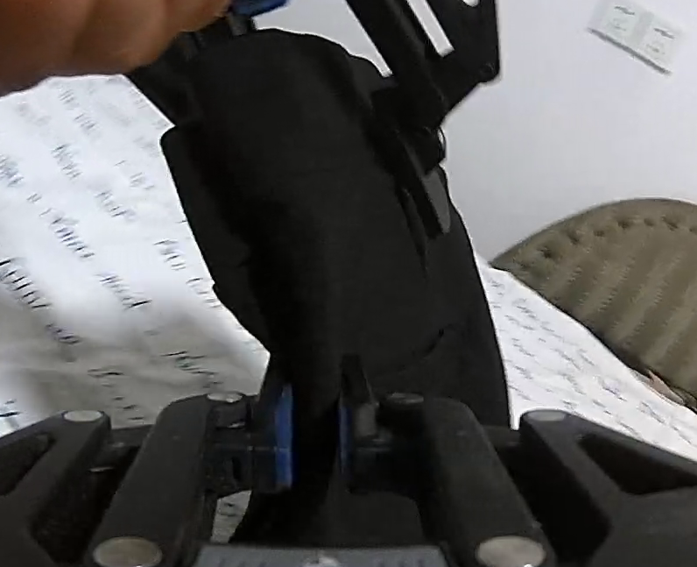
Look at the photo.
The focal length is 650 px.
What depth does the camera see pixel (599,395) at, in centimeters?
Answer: 69.2 cm
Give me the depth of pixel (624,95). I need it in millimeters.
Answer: 1158 mm
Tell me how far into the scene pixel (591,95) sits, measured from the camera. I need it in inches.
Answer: 46.6 in
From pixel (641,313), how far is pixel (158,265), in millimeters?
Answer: 987 mm
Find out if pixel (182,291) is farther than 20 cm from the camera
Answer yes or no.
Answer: Yes
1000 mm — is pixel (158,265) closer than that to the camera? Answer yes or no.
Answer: Yes
